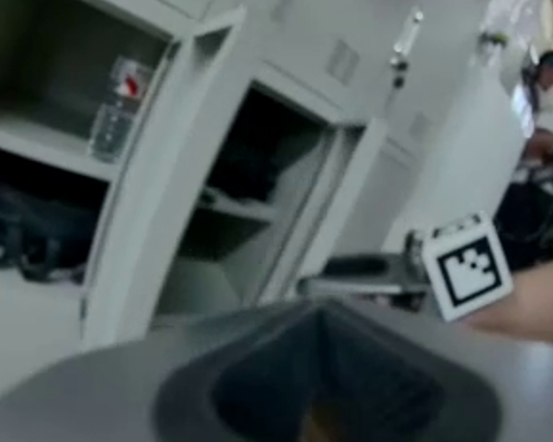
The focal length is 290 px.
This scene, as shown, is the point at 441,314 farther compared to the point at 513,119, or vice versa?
the point at 513,119

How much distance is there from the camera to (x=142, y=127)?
341mm

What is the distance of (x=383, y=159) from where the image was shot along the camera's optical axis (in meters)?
0.599

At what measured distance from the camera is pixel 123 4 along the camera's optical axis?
26.1 centimetres

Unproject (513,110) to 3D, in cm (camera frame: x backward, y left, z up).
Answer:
(-73.4, -81.0, 34.8)

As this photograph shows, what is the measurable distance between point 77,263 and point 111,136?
0.214 m

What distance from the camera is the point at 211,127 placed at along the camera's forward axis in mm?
145

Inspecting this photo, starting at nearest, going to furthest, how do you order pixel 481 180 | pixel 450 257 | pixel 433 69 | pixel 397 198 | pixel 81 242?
1. pixel 450 257
2. pixel 81 242
3. pixel 433 69
4. pixel 397 198
5. pixel 481 180

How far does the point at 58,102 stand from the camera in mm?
584

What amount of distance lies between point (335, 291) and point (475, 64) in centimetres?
78.4

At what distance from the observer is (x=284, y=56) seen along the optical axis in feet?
1.255

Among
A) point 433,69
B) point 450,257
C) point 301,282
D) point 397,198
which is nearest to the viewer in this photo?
point 450,257

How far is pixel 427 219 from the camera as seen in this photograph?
0.724 metres

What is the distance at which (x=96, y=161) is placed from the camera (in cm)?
39.6

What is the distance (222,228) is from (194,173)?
60.8 centimetres

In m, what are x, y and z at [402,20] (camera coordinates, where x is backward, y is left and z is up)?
(-0.442, -0.247, 0.392)

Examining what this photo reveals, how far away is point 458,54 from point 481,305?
0.679m

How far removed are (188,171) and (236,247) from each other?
0.563 meters

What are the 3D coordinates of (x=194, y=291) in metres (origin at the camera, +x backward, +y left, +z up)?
(-0.614, 0.173, -0.151)

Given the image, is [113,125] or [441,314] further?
[113,125]

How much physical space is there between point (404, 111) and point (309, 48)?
292mm

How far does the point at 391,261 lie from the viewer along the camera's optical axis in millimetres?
298

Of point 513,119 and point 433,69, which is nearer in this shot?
point 433,69
